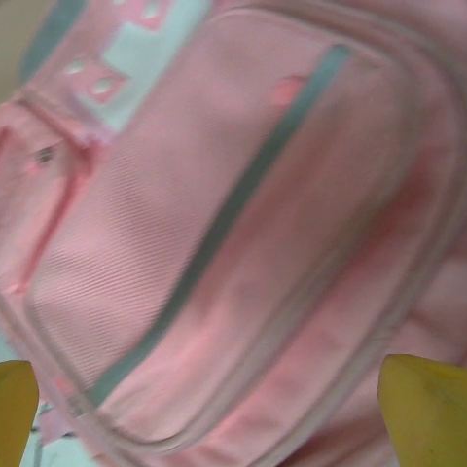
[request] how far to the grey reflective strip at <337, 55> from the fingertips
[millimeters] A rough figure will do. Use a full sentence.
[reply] The gap between the jaw tips and the grey reflective strip at <337, 55> is about 148 mm.
